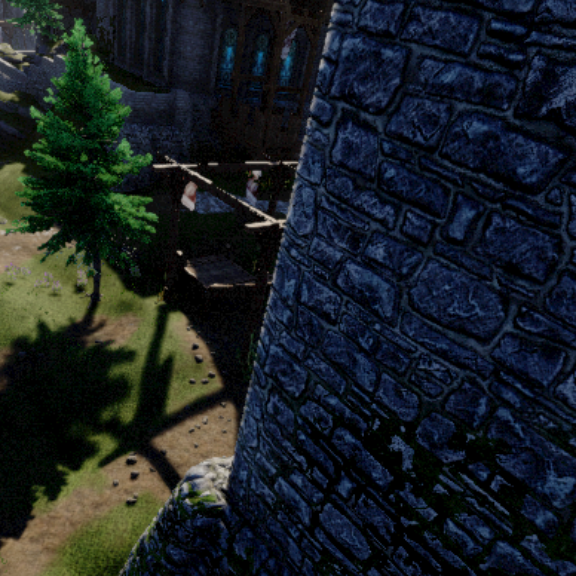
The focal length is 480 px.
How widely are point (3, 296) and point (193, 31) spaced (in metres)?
22.9

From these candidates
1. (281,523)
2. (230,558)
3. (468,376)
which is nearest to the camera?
(468,376)

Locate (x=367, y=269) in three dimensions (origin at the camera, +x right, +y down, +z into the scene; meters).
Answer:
(0.82, -0.16, 5.15)

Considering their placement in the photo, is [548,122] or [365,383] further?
[365,383]

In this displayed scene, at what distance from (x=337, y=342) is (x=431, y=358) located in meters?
1.21

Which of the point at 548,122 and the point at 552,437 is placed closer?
the point at 548,122

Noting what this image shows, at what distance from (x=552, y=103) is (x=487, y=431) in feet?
8.99

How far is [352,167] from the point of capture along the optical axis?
201 inches

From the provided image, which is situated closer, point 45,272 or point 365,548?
point 365,548

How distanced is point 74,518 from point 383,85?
13.4 metres

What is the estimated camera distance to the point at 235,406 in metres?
17.9

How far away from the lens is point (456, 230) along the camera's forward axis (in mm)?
4386

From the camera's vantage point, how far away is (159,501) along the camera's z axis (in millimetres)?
13524

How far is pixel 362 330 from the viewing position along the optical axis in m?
5.32

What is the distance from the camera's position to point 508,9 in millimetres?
3876

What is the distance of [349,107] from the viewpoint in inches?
197

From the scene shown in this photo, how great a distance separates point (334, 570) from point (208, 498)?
9.13 ft

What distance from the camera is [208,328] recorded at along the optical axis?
73.6 ft

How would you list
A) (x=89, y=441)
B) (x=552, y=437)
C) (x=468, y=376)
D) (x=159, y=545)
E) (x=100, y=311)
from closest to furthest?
(x=552, y=437), (x=468, y=376), (x=159, y=545), (x=89, y=441), (x=100, y=311)

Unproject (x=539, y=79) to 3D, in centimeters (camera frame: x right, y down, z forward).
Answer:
(181, -147, 378)

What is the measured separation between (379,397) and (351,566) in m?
2.66

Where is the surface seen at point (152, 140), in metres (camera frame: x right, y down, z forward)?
(-9.51, -9.97, 33.76)

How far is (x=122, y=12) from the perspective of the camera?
4000 centimetres
